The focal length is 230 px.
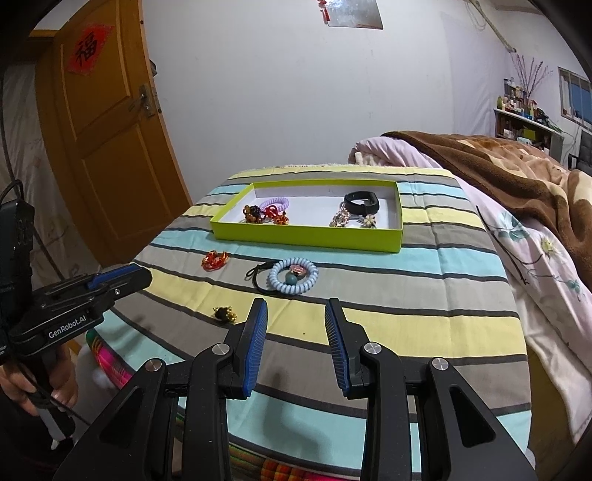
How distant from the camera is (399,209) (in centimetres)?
28.9

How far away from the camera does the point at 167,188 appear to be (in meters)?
1.04

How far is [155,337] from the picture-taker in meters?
0.21

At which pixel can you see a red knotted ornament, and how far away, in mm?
(215, 260), 297 mm

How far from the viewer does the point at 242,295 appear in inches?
9.88

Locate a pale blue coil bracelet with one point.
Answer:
(292, 276)

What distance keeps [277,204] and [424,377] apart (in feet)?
1.23

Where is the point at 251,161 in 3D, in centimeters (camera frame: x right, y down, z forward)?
(-27.2, -55.2, 135.6)

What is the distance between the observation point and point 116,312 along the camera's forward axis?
249 mm

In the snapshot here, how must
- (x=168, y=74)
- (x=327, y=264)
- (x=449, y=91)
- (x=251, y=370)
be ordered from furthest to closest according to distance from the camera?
(x=449, y=91)
(x=168, y=74)
(x=327, y=264)
(x=251, y=370)

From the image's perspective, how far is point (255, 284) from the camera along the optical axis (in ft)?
0.84

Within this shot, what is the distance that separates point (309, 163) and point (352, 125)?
1.265 ft

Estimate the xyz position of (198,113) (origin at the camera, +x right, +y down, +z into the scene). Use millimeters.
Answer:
(-576, -815, 1111)

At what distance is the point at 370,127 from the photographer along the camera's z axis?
1303mm

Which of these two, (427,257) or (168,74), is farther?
(168,74)

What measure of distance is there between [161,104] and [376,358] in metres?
1.57

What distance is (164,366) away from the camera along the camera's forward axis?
6.6cm

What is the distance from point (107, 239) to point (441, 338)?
5.870 feet

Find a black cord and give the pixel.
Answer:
(258, 277)

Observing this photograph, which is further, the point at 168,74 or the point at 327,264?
the point at 168,74
